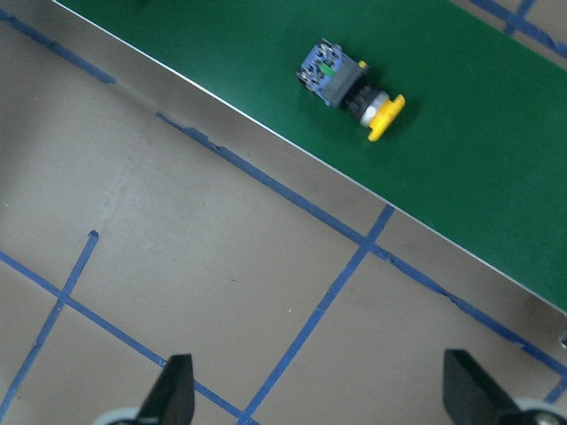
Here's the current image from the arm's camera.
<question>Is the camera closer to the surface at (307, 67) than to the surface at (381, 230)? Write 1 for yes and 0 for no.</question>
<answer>1</answer>
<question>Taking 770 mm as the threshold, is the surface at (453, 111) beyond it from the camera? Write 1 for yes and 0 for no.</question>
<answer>0</answer>
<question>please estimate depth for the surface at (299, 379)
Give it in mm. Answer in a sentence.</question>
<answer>The camera is 444 mm from the surface at (299, 379).</answer>
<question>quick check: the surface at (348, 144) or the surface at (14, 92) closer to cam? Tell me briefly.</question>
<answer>Going with the surface at (348, 144).</answer>
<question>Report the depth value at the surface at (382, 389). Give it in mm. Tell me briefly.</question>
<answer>Close to 433 mm.</answer>
